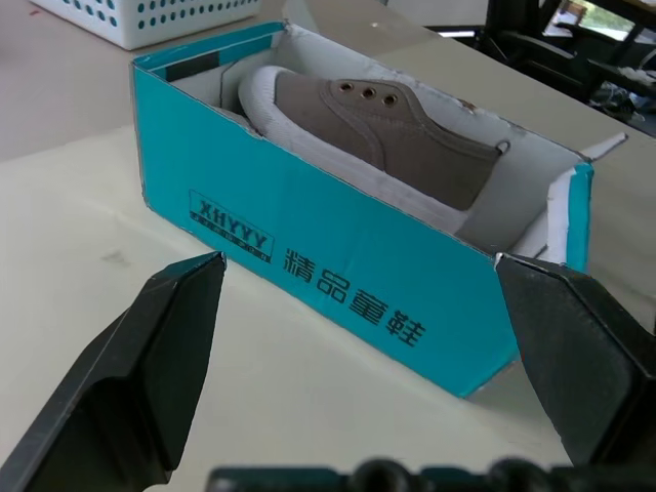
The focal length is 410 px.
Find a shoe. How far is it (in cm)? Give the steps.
Position in the image: (367, 132)
Endpoints: (257, 69), (480, 190)
Size in pixels = √((480 - 257)² + (190 - 69)²) = 254 px
True size ≈ 14.1 cm
Depth = focal length × true size / size in pixels = 410 × 14.1 / 254 = 22.8 cm
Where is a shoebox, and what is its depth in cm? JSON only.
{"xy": [413, 287], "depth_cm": 16.9}
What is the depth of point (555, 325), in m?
0.078
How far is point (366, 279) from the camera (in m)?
0.180
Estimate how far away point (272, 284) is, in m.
0.218
